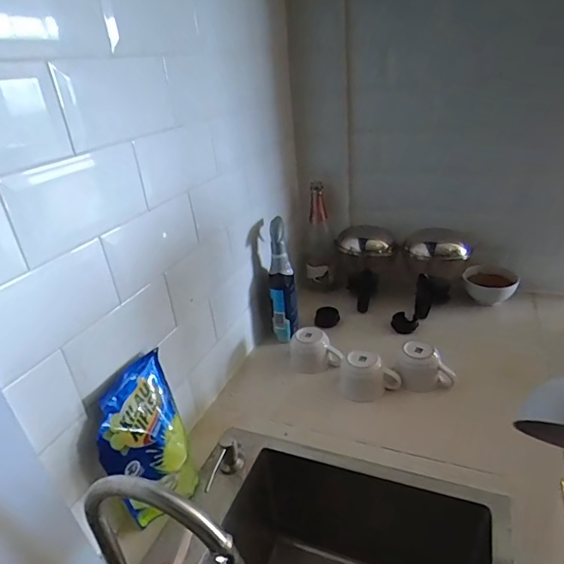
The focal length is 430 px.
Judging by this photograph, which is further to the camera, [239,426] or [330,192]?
[330,192]

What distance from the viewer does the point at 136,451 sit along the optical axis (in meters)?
0.575

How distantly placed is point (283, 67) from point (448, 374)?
79.2cm

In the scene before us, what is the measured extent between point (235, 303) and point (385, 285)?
1.394 feet

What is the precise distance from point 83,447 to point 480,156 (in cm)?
106.6

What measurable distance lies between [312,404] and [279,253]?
0.322m

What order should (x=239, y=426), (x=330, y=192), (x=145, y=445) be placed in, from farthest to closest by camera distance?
(x=330, y=192)
(x=239, y=426)
(x=145, y=445)

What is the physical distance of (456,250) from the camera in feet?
3.279

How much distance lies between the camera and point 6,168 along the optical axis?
42.5 centimetres

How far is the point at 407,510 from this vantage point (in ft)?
2.103

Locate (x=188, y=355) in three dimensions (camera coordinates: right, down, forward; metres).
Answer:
(-0.164, 0.130, 0.752)

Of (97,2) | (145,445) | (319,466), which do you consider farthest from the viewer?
(319,466)

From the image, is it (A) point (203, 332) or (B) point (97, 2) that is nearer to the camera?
(B) point (97, 2)

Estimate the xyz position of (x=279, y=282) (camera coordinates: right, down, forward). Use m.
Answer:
(-0.005, 0.002, 0.959)

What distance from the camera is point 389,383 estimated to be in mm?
801

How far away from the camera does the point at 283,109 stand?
3.405ft

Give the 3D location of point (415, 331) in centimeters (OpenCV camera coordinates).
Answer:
(30.6, 11.3, 98.2)

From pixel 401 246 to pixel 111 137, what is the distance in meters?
0.772

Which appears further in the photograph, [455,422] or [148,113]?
[455,422]

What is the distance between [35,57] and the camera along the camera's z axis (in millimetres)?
431

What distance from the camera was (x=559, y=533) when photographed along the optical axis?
580mm

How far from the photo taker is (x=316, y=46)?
3.326 ft

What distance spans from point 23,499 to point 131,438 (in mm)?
139
